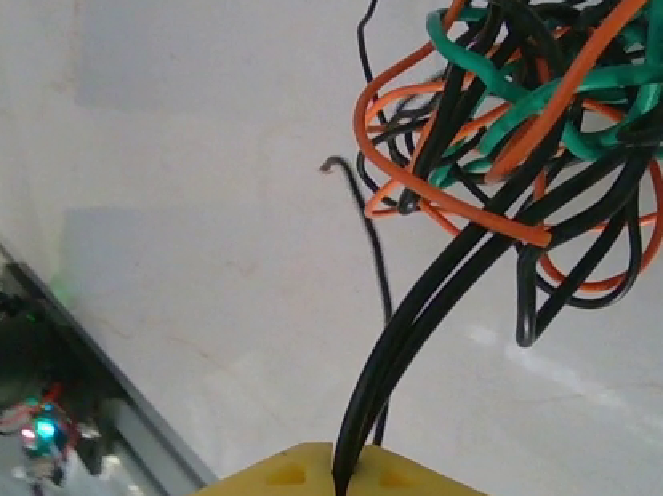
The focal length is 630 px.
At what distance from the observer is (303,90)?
23.5 cm

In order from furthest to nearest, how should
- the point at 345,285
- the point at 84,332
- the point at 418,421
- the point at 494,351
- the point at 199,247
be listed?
the point at 84,332 > the point at 199,247 > the point at 345,285 > the point at 418,421 > the point at 494,351

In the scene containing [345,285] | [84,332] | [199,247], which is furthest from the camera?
[84,332]

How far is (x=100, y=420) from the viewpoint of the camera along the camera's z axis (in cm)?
38.7

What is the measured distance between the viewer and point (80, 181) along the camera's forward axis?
0.395 m

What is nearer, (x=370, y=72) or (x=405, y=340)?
(x=405, y=340)

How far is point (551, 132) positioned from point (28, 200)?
461 mm

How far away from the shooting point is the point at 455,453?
0.194m

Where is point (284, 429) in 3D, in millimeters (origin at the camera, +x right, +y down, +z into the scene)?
(-19, 75, 259)

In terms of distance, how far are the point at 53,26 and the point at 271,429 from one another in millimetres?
309

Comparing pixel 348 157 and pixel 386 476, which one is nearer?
pixel 386 476

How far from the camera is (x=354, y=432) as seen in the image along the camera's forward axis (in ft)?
0.256

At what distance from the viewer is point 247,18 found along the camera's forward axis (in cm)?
25.8

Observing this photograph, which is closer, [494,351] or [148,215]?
[494,351]

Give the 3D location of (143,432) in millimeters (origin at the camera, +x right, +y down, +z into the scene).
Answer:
(-107, 105, 358)

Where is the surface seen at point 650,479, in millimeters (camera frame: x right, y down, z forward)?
(78, 56, 151)

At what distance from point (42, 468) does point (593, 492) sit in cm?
40.0

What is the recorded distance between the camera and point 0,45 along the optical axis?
49.7 centimetres

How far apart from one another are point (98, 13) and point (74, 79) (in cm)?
5.1

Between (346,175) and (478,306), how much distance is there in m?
0.068

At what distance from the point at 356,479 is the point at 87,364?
356mm

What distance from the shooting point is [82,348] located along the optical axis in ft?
1.333

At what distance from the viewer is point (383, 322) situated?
0.213 meters
